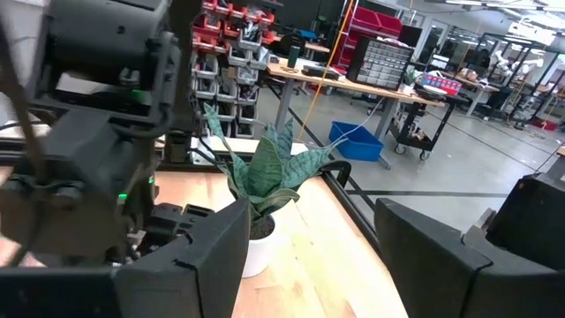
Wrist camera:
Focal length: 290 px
### Measure the gap from the fingertips to the plant at x=266, y=181. Give it in cm. Format: JSON
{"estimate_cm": 25.9}

